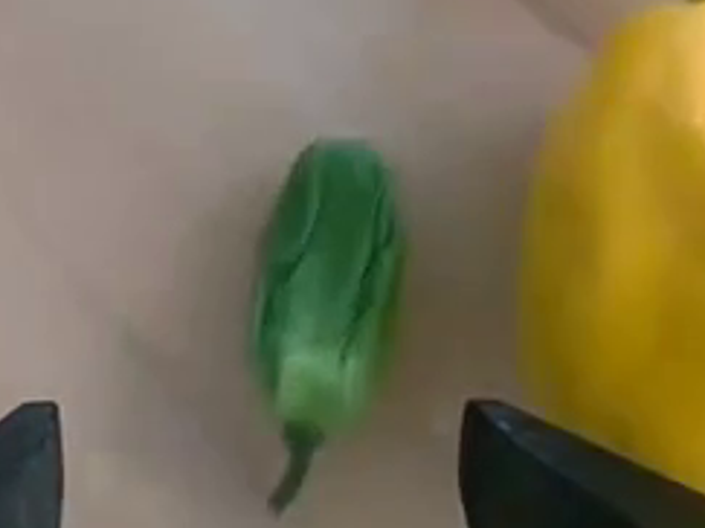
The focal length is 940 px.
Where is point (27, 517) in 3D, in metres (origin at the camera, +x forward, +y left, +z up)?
(0.080, 0.029, -0.023)

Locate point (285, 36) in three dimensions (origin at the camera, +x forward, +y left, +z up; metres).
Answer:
(0.143, 0.011, 0.034)

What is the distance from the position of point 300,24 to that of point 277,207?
0.028 meters

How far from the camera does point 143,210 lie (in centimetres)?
14.8

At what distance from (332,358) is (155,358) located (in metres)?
0.039

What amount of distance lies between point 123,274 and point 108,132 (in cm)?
2.3

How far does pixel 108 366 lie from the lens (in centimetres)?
15.1

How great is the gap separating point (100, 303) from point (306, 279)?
0.142ft

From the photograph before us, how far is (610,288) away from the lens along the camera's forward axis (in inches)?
4.05

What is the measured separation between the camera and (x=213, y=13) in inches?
5.64

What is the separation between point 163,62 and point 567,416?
0.079 m

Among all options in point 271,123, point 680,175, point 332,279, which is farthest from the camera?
point 271,123

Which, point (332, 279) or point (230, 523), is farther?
point (230, 523)

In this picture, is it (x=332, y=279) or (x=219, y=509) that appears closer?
(x=332, y=279)

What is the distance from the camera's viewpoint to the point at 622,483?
0.088 meters

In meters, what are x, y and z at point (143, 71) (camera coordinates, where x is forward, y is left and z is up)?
(0.145, 0.033, 0.030)

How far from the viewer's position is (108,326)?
0.150m

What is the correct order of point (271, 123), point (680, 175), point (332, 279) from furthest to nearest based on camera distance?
point (271, 123) > point (332, 279) > point (680, 175)

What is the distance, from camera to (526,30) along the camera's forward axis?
0.141 metres

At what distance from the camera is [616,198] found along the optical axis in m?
0.104

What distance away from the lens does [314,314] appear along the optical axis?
124mm

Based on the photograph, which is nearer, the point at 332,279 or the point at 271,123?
the point at 332,279

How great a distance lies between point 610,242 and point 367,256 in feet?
0.113
